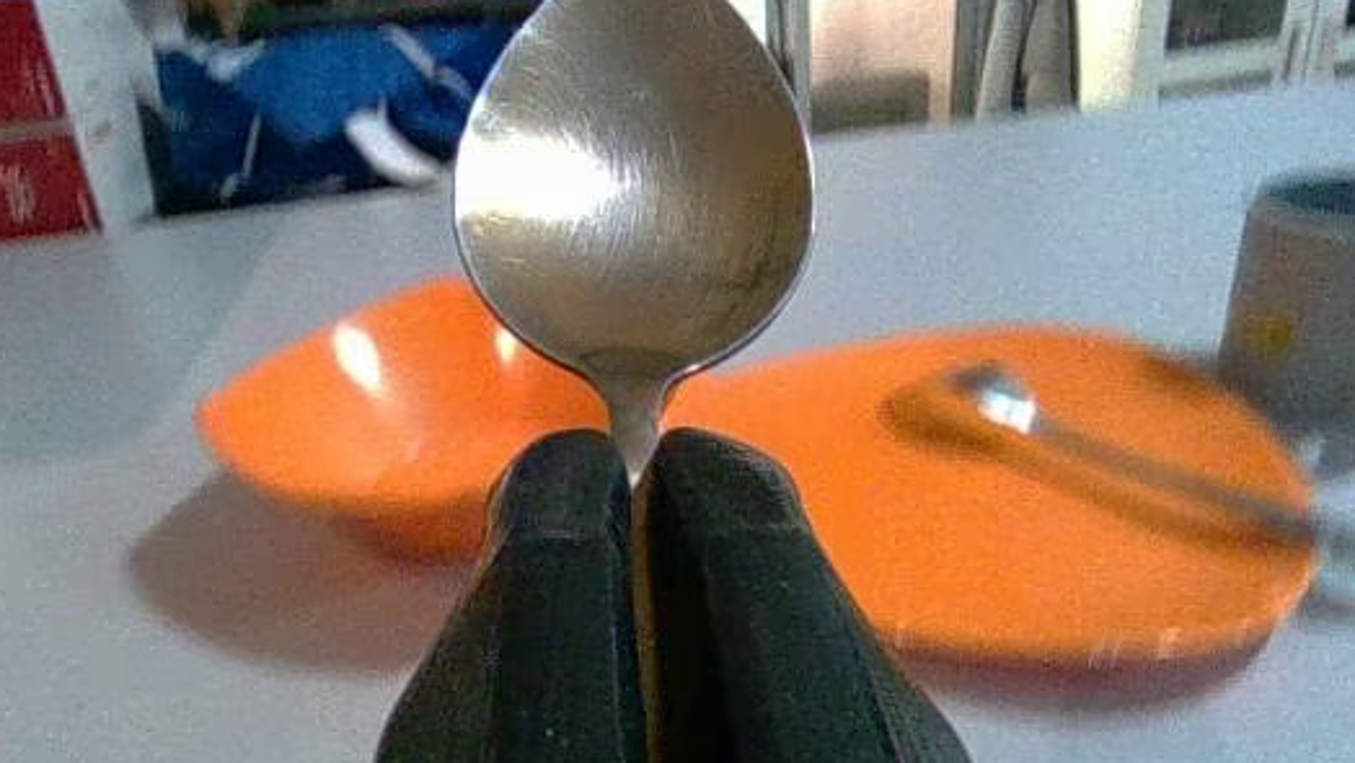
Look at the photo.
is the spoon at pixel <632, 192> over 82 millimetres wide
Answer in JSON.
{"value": false}

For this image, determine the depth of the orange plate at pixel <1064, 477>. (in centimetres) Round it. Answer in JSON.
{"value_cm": 38}

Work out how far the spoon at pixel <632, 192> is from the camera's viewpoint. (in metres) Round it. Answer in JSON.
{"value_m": 0.13}

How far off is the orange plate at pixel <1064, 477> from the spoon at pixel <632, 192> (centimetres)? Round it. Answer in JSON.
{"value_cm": 31}

